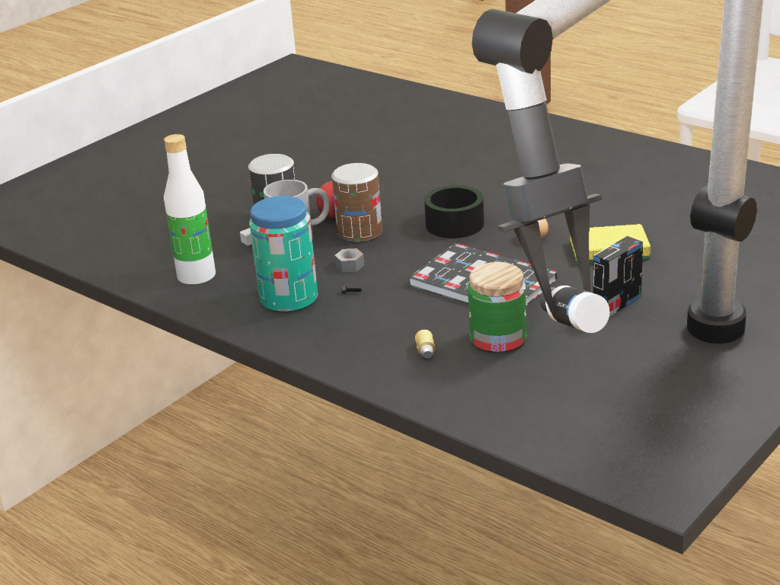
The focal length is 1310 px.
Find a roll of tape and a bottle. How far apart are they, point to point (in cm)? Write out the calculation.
Roll of tape: at (454, 211), depth: about 207.1 cm
Bottle: at (577, 308), depth: about 143.6 cm
Gap in the image plane: about 17.9 cm
Depth gap = 207.1 - 143.6 = 63.5 cm
Distance = sqrt(gap in the image plane^2 + depth gap^2) = sqrt(17.9^2 + 63.5^2) = 66.0 cm
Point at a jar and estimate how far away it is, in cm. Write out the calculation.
Location: (497, 307)
Edges: (497, 262), (497, 352)
Apparent span = 352 - 262 = 90 px
Physical span: about 12.3 cm
Depth = focal length * physical span / apparent span = 1310 * 12.3 / 90 = 179.0 cm
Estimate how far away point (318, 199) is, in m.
2.161
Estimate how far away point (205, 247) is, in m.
2.003
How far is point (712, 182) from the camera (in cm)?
169.0
